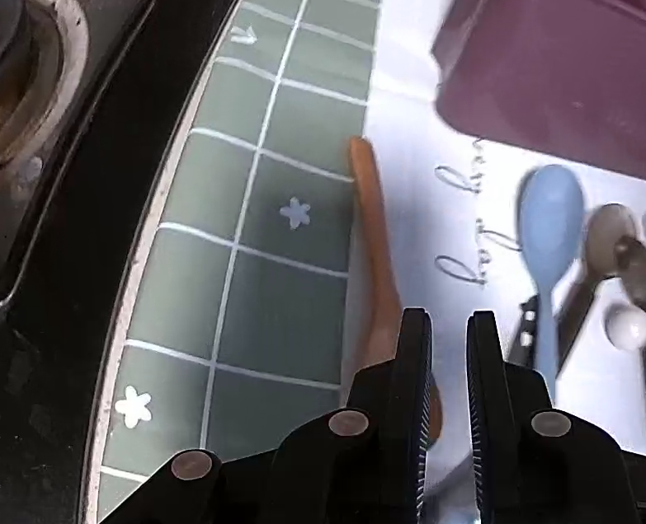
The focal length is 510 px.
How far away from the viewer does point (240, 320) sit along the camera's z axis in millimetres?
192

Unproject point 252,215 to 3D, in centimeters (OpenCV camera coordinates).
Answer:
(-3.0, -1.9, 21.1)

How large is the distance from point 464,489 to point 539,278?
0.11 metres

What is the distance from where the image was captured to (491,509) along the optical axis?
0.07 m

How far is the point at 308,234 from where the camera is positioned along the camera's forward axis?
215 millimetres

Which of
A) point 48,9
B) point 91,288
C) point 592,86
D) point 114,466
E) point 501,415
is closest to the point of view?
point 501,415

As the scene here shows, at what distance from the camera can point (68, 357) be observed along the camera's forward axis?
171 mm

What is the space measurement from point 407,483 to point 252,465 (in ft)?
0.09

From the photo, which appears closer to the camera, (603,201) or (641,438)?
(641,438)

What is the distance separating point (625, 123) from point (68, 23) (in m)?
0.31

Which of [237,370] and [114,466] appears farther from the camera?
[237,370]

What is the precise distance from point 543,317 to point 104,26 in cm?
26.2

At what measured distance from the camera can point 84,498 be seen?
0.15 metres

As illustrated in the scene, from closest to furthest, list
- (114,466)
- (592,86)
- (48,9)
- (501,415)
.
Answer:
1. (501,415)
2. (114,466)
3. (592,86)
4. (48,9)

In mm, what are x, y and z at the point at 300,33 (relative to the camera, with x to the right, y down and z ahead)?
(-17, -126, 265)

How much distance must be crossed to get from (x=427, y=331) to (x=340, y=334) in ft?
0.30

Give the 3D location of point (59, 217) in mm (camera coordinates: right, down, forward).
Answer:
(-111, -14, 192)

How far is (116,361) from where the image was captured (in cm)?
17.4

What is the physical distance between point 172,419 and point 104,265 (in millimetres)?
64

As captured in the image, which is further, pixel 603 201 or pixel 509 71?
pixel 603 201

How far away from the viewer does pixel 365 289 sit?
211 mm

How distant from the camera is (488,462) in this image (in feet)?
0.24

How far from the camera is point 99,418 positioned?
0.16m
